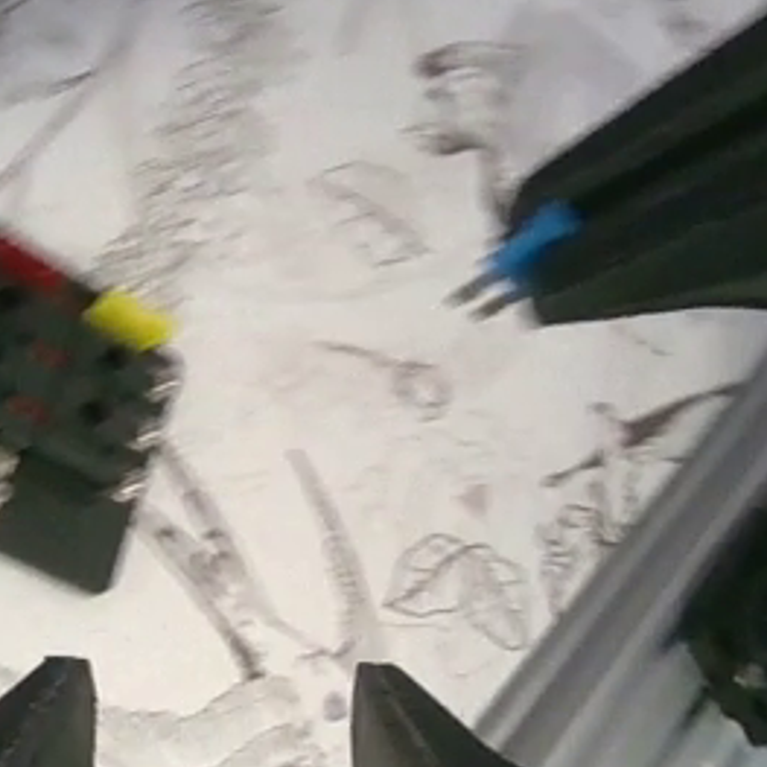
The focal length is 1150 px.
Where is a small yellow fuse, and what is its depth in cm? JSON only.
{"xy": [129, 322], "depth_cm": 28.0}
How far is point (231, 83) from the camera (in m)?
0.342
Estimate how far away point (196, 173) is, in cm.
33.1
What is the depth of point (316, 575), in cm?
34.1
